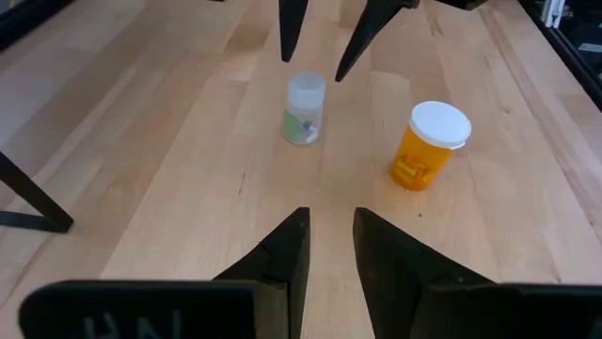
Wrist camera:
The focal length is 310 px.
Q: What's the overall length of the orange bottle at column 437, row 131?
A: 7.4 centimeters
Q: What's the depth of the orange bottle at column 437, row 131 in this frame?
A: 21.9 centimeters
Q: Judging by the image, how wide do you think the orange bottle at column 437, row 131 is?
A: 3.7 centimeters
